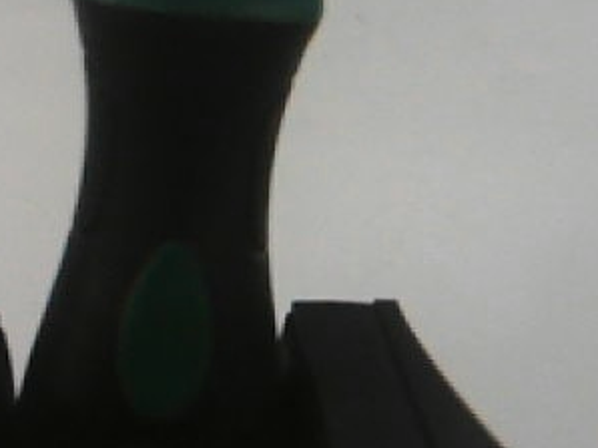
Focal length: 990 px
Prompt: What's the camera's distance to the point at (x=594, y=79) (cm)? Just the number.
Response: 59.9

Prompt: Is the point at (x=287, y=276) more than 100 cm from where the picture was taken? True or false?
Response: False

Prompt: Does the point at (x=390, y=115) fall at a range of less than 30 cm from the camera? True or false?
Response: False

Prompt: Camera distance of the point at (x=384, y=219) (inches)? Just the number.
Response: 20.3

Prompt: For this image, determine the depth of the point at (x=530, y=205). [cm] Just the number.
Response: 54.2

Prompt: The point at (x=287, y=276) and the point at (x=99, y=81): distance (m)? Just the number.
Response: 0.392

